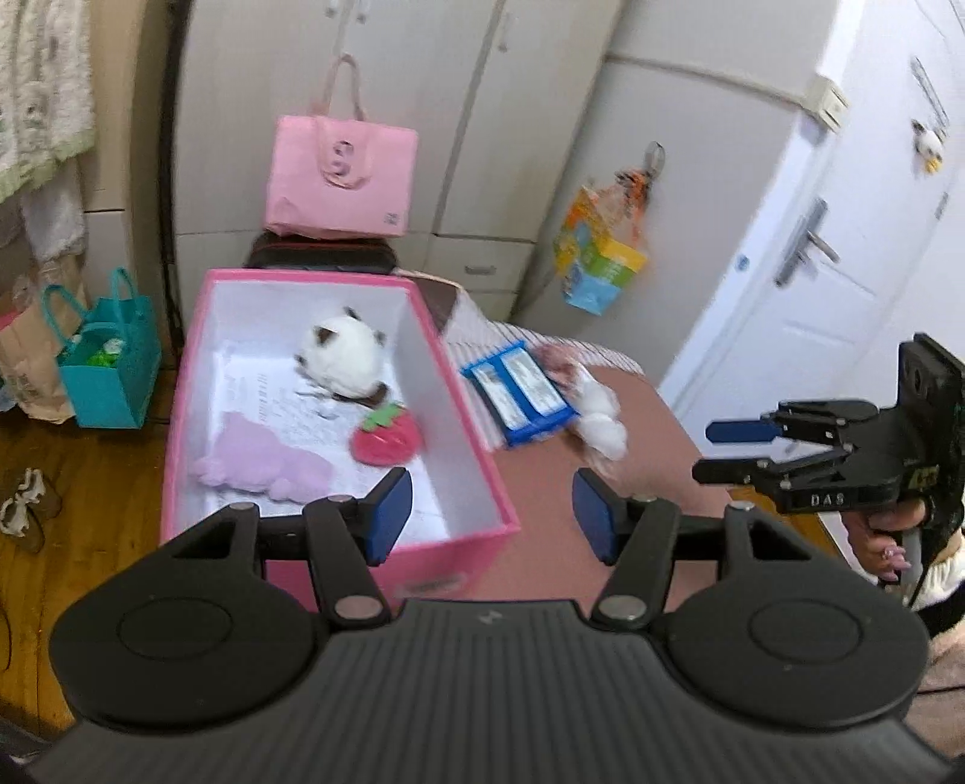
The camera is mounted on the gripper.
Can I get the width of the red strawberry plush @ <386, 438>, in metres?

0.064 metres

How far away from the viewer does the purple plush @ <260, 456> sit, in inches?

12.6 inches

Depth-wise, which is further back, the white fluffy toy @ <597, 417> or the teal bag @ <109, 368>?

The teal bag

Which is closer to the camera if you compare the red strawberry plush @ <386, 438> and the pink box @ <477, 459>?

The pink box

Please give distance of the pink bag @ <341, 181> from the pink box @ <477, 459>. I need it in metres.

0.800 metres

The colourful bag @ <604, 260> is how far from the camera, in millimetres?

943 millimetres

